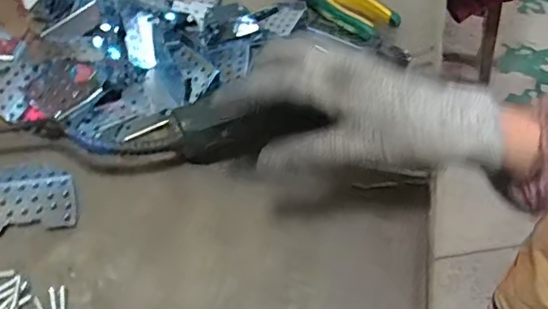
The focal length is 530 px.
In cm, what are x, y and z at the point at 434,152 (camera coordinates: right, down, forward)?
(10.1, -0.1, 33.6)

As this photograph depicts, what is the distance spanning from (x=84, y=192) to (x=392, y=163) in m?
0.225

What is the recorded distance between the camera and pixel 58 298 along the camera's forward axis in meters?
0.344

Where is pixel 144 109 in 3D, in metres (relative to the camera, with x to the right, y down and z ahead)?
(-0.106, -0.037, 0.437)

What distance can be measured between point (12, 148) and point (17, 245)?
95 millimetres

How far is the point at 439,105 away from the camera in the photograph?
34.3 cm

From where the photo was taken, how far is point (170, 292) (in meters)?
0.352

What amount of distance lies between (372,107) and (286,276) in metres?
0.125

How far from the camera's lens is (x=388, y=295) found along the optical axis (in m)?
0.353

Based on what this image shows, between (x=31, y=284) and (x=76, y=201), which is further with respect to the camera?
(x=76, y=201)

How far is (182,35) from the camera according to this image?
497 mm

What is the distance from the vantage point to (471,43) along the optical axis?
1.767 metres

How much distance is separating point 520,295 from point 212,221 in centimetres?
91.2

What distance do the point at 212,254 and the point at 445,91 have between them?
0.632 ft

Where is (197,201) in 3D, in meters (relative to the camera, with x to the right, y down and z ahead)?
(-0.056, 0.034, 0.395)

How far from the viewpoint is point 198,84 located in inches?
18.32

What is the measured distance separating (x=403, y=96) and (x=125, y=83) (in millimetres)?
246

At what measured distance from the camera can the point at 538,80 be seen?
1.594m

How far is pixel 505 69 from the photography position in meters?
1.613
